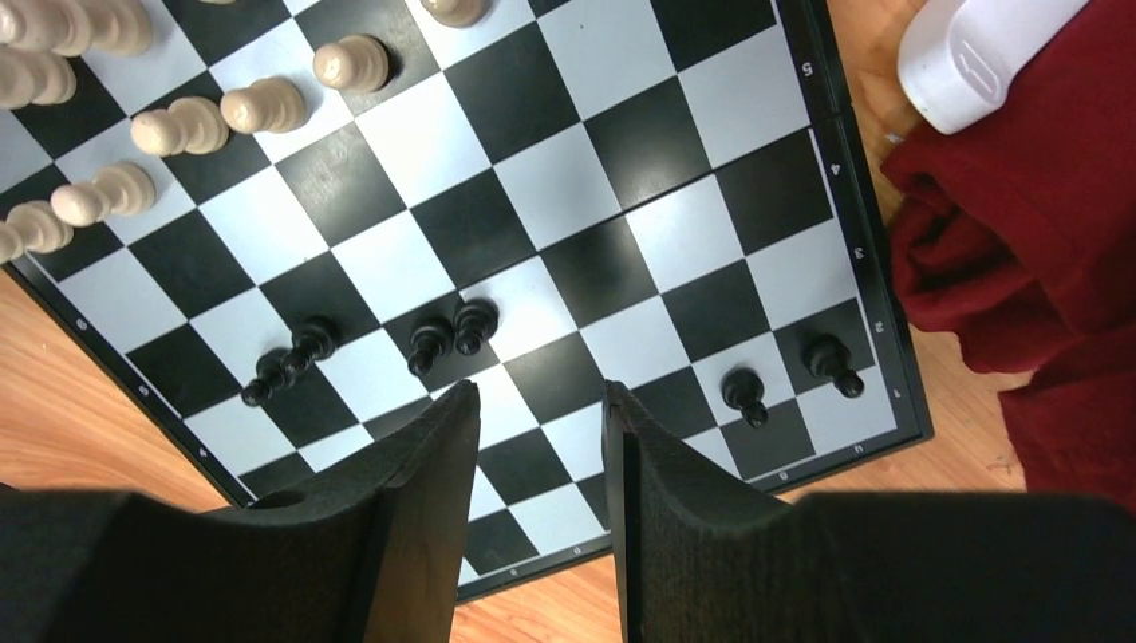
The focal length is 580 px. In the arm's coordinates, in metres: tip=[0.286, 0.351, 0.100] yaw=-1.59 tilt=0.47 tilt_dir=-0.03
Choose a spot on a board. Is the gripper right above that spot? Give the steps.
Board: pixel (603, 174)
Where the gripper would land: (545, 306)
Offset right in the image ≈ 0.019 m
Offset up in the image ≈ 0.046 m
Image right, in the arm's axes = (cos(yaw), sin(yaw)) = (cos(-1.59), sin(-1.59)) = (-0.019, -1.000)
Image up, in the arm's axes = (-sin(yaw), cos(yaw)) = (1.000, -0.019)
Move = offset right * image right + offset up * image up = 0.019 * (-0.019, -1.000) + 0.046 * (1.000, -0.019) = (0.046, -0.020) m
Goal = tip + move = (0.286, 0.351) + (0.046, -0.020) = (0.332, 0.331) m
Distance to move = sqrt(0.046^2 + (-0.020)^2) = 0.050 m
Lined up (within 0.02 m)? 0.050 >= 0.02, so no
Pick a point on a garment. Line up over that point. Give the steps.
Garment: pixel (1018, 268)
Where the gripper would land: (545, 306)
Offset right in the image ≈ 0.139 m
Offset up in the image ≈ 0.025 m
Image right, in the arm's axes = (cos(yaw), sin(yaw)) = (cos(-1.59), sin(-1.59)) = (-0.019, -1.000)
Image up, in the arm's axes = (-sin(yaw), cos(yaw)) = (1.000, -0.019)
Move = offset right * image right + offset up * image up = 0.139 * (-0.019, -1.000) + 0.025 * (1.000, -0.019) = (0.022, -0.139) m
Goal = tip + move = (0.286, 0.351) + (0.022, -0.139) = (0.308, 0.212) m
Distance to move = sqrt(0.022^2 + (-0.139)^2) = 0.141 m
Lined up already (within 0.02 m)? 0.141 >= 0.02, so no
